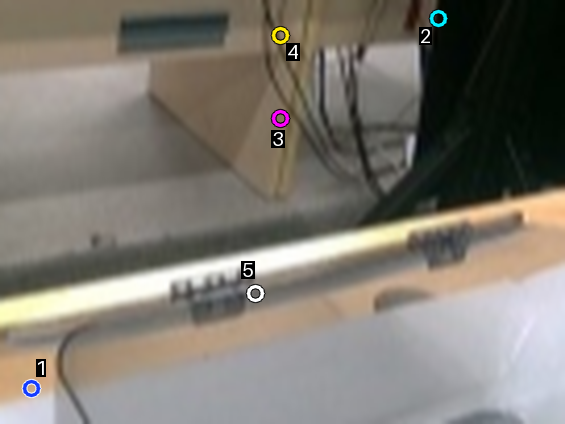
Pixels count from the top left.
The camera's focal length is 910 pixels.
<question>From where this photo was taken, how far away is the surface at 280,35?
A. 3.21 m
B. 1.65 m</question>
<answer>B</answer>
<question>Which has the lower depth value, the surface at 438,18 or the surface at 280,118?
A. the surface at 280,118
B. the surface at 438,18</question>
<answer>B</answer>
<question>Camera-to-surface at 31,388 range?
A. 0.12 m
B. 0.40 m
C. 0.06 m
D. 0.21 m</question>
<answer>B</answer>
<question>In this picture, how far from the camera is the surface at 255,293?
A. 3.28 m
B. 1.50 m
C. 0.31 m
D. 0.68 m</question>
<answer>C</answer>
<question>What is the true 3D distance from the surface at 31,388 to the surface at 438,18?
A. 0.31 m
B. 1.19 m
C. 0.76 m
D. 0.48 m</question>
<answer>B</answer>
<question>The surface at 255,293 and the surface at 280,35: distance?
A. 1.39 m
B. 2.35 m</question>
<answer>A</answer>
